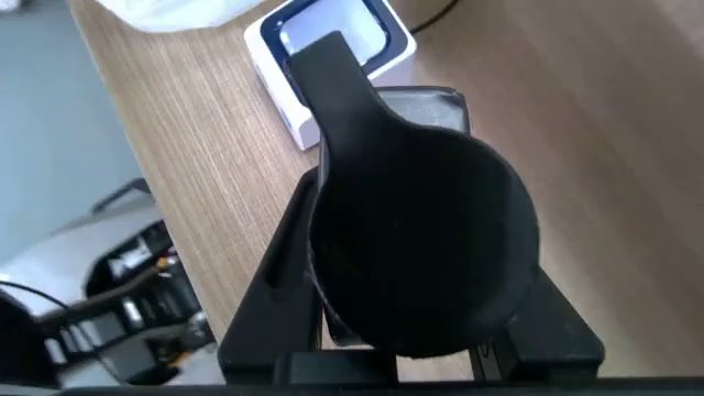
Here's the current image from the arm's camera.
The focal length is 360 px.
Query: What distance separates the spot at pixel (700, 265) from the camera (cm)? Digits only.
Result: 27.4
Query: How far off is the spot at pixel (696, 358) from whoever took this picture (cm)? Digits only.
Result: 26.1
Query: From where this photo was taken, how far away is the spot at pixel (699, 342) (cm)? Digits only.
Result: 26.3
Query: What distance separates the spot at pixel (699, 342) from the spot at pixel (696, 358) (cm)? Digits only.
Result: 1.1
Query: Quick one: depth of the spot at pixel (606, 164) (cm)? Digits only.
Result: 29.2
Query: distance camera the spot at pixel (591, 249)
(in cm) Digits only.
Result: 28.0
Query: For this image, determine the depth of the spot at pixel (606, 308). (in cm) Digits only.
Result: 27.1
Query: How far off is the spot at pixel (274, 167) from whoever took this picture (cm)? Digits only.
Result: 30.4
